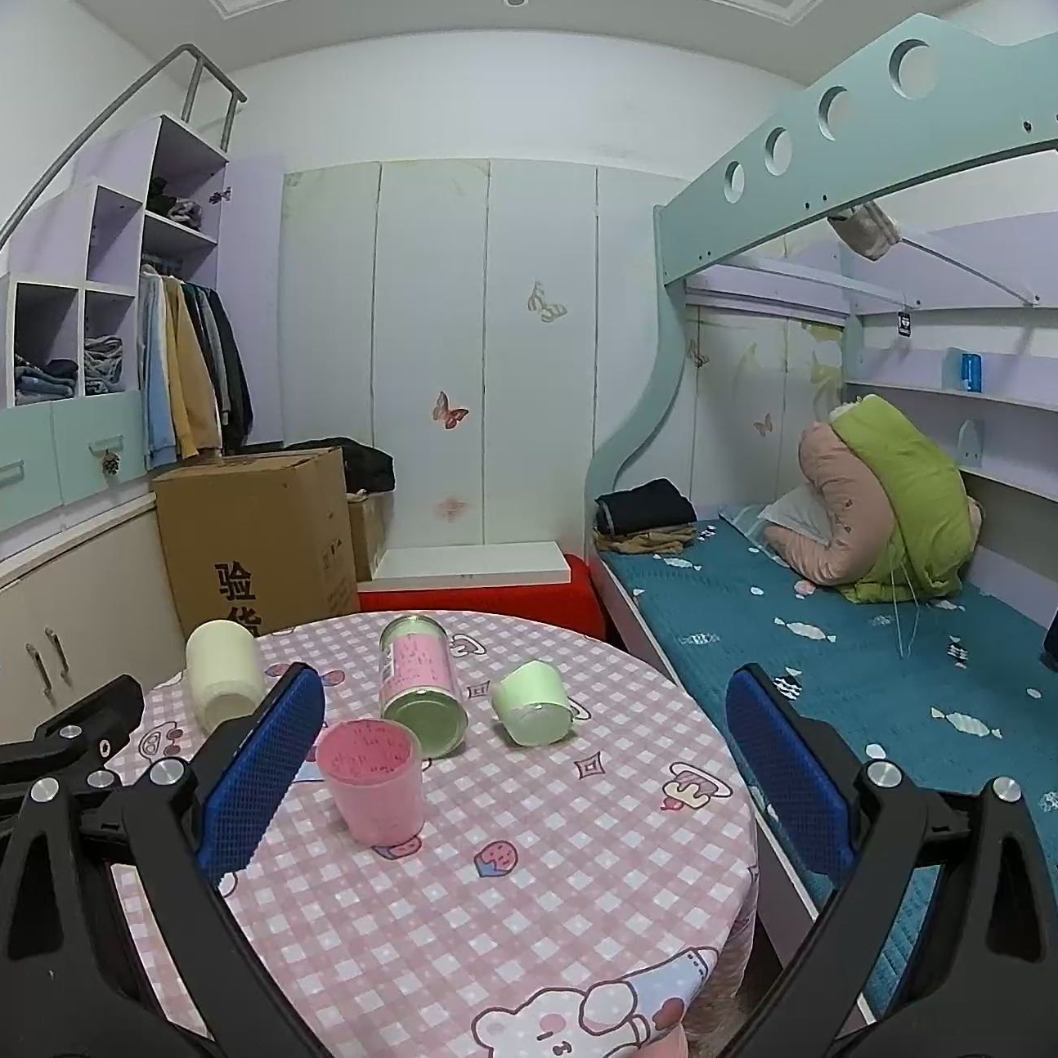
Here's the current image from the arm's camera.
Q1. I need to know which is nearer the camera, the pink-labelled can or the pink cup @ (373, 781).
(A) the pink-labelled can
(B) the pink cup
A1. B

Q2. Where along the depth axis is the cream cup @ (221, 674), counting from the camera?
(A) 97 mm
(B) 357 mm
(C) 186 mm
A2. B

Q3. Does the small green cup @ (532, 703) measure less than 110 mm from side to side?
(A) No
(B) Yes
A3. B

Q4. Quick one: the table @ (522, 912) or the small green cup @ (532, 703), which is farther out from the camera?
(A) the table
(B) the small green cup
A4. B

